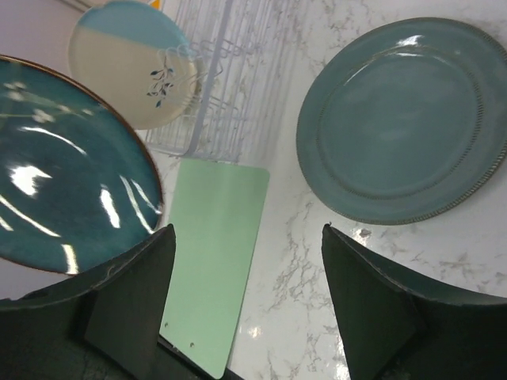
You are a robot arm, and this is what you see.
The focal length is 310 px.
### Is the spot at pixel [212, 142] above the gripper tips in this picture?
yes

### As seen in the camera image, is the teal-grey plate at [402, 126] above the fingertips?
yes

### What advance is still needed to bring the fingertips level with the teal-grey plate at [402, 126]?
188 mm

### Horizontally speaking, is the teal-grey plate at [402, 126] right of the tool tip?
yes

